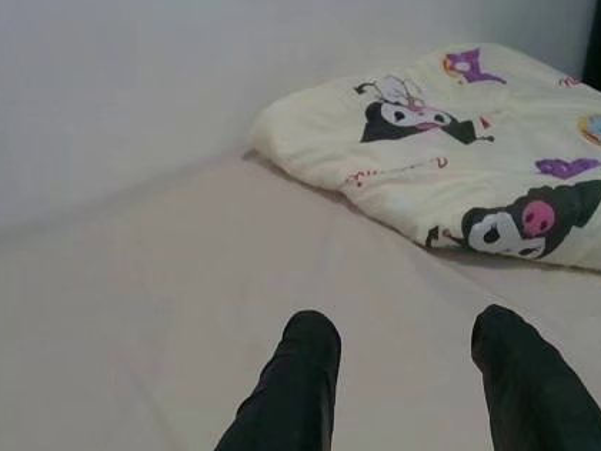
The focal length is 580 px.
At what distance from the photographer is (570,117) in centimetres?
94.2

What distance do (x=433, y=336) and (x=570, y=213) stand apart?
0.217 meters

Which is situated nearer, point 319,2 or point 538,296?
point 538,296

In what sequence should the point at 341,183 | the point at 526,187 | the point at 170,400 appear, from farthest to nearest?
the point at 341,183, the point at 526,187, the point at 170,400

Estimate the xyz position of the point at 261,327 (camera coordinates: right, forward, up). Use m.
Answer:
(-0.041, 0.656, -0.113)

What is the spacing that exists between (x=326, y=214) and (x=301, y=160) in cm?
10.7

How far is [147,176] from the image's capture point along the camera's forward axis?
0.925 metres

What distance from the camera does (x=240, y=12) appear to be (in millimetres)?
894

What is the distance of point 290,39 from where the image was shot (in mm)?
959

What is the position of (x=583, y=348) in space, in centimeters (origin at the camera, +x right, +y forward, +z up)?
(30.0, 58.7, -13.1)

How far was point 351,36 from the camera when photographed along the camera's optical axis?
1.027 meters

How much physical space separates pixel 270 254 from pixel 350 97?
13.62 inches

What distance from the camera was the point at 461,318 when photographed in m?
0.640

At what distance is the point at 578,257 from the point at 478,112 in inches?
14.75

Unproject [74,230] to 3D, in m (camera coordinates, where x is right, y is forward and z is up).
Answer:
(-0.309, 0.846, -0.007)

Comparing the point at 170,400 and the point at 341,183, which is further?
the point at 341,183

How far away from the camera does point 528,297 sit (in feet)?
2.162

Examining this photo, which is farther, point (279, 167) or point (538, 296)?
point (279, 167)

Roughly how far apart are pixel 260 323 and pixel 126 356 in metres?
0.145

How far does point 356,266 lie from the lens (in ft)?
2.409

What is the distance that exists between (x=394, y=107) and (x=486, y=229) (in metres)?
0.359

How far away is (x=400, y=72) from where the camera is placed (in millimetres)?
1061

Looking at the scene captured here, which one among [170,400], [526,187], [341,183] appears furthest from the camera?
[341,183]
